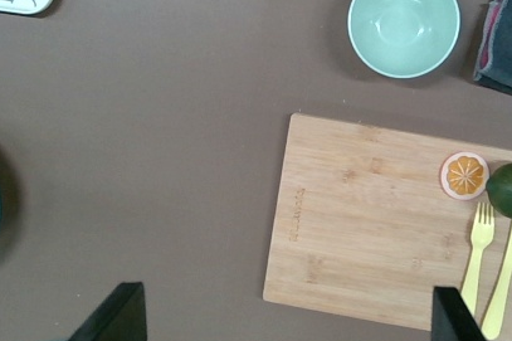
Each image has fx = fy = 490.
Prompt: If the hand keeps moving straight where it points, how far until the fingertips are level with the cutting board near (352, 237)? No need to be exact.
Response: Something like 41 cm.

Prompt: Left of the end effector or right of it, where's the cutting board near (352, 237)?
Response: The cutting board near (352, 237)? right.

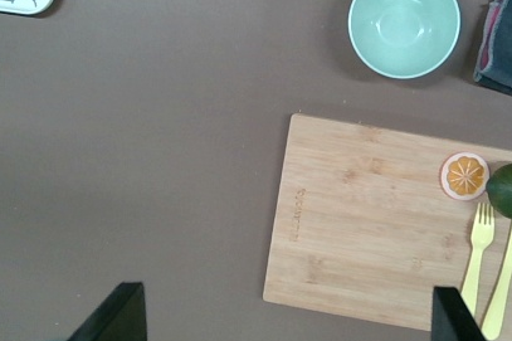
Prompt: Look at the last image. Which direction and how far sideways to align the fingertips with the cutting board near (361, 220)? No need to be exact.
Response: I'd say 6 cm right.

